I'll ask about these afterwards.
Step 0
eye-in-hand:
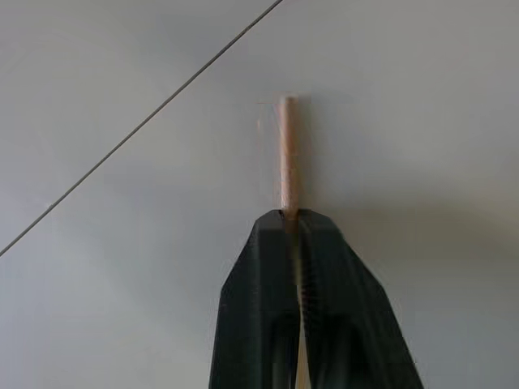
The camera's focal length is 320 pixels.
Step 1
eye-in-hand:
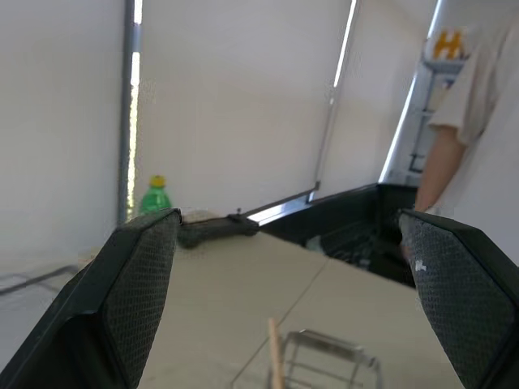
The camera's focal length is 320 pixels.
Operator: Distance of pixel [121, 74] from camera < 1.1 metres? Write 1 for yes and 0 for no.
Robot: 1
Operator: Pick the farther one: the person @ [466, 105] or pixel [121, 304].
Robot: The person @ [466, 105].
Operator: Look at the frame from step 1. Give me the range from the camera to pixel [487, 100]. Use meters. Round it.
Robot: 0.78 metres.
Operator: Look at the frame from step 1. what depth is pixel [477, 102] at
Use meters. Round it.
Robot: 0.79 metres.
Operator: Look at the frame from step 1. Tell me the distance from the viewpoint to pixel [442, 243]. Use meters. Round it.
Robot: 0.08 metres.
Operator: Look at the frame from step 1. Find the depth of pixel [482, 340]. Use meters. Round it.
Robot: 0.07 metres.
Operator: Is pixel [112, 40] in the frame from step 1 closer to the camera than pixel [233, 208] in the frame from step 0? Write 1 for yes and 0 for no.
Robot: 0
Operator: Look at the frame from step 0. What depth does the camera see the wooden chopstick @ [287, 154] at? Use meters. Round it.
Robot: 0.10 metres.
